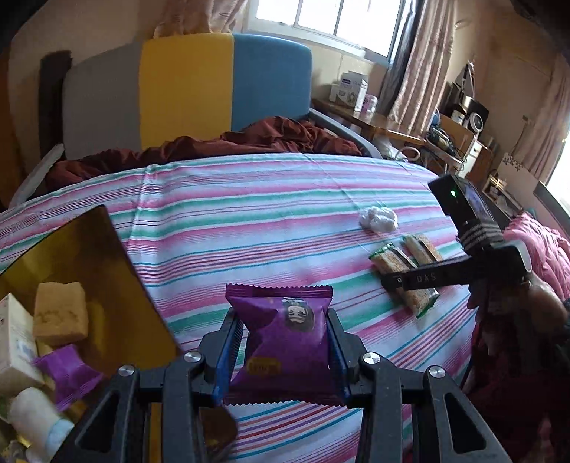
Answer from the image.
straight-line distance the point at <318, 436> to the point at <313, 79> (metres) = 1.540
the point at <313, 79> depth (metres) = 1.182
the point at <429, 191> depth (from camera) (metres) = 0.552
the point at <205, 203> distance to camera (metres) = 0.320
